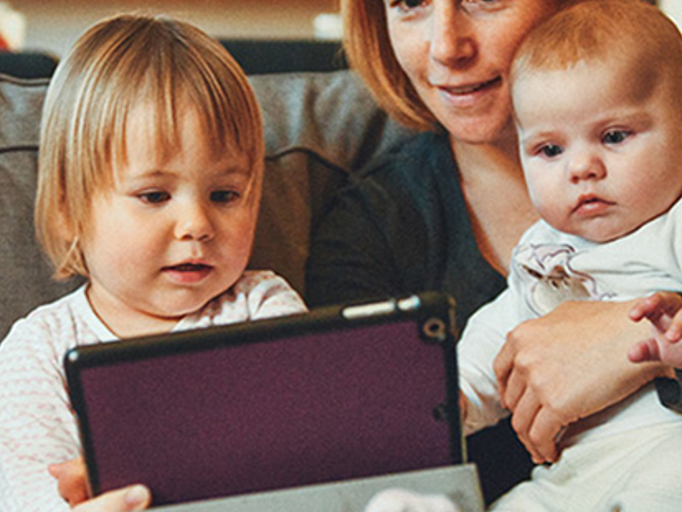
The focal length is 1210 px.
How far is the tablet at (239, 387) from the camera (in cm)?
84.3
